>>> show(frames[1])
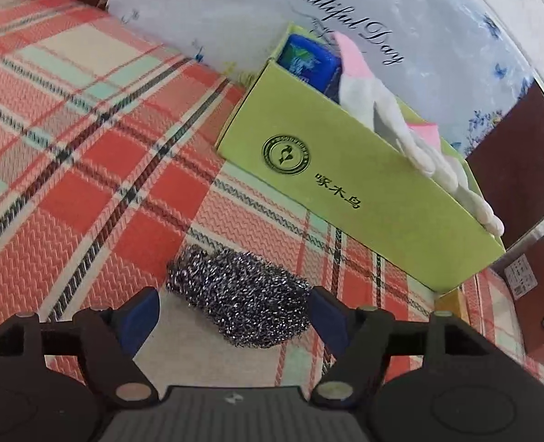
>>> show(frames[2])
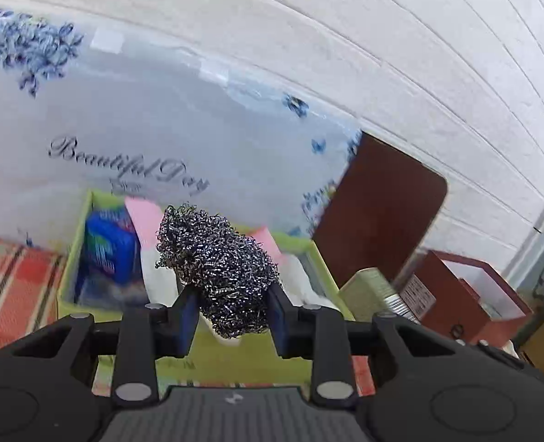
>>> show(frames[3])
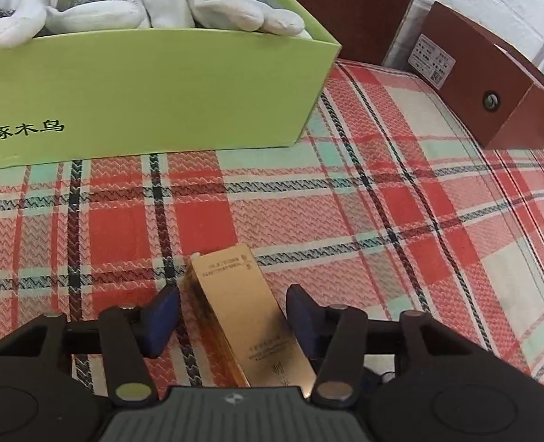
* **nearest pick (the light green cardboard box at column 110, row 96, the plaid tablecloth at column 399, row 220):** the light green cardboard box
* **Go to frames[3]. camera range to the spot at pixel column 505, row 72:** 29.2 cm
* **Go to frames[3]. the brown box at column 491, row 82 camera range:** 31.5 cm
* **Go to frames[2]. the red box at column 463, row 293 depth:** 47.6 cm
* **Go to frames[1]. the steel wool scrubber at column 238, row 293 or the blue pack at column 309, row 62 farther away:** the blue pack
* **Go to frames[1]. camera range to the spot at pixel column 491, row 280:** 44.0 cm
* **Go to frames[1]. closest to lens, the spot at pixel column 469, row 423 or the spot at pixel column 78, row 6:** the spot at pixel column 469, row 423
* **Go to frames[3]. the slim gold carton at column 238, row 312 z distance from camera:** 14.3 cm
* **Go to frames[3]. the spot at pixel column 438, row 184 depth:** 28.3 cm
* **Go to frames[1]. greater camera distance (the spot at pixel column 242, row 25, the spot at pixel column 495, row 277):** the spot at pixel column 495, row 277
